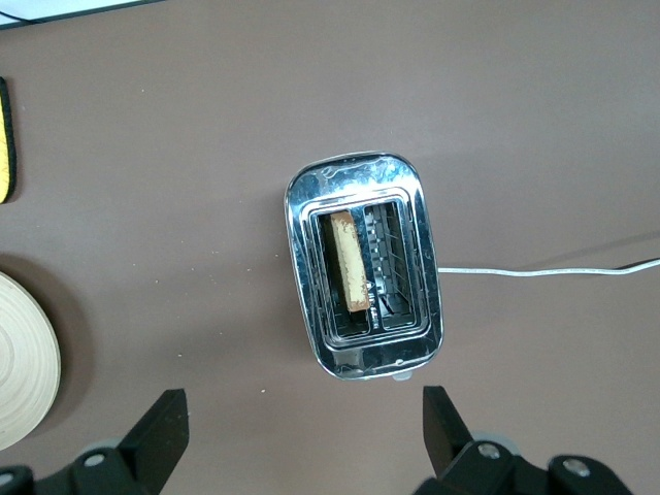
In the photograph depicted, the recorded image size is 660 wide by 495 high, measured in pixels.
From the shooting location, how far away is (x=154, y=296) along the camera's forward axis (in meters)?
0.612

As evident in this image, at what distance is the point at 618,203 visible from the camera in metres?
0.610

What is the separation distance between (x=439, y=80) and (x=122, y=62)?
1.526 feet

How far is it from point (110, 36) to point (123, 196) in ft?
0.753

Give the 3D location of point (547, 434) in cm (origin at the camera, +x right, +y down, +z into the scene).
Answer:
(35.1, 30.3, 64.6)

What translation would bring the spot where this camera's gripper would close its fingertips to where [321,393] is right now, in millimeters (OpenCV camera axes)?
(-7, 170, 469)

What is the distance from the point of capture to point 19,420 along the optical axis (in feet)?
2.005

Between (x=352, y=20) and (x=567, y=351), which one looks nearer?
(x=352, y=20)

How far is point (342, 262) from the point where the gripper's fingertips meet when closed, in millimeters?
269

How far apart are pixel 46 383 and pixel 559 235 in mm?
816

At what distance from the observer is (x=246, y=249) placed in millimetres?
607

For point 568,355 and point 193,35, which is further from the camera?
point 568,355

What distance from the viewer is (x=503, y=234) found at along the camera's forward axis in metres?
0.611

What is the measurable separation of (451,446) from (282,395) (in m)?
0.559

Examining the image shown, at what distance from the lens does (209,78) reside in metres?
0.580

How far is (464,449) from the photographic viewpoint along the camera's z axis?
0.110 metres

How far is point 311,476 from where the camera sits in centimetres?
64.7

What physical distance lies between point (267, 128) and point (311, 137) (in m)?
0.067

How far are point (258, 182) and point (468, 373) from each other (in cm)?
44.5

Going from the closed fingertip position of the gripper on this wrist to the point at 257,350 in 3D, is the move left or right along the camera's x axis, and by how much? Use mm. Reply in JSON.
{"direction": "left", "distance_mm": 107}

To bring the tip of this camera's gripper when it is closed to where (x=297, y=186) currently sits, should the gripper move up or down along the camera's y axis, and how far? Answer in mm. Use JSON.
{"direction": "up", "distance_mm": 126}

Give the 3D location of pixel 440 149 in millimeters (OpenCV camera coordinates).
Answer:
(162, -150, 597)

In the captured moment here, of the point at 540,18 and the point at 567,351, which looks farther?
the point at 567,351

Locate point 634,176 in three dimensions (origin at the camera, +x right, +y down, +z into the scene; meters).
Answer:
(0.464, -0.111, 0.607)

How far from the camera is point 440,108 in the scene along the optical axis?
1.938ft
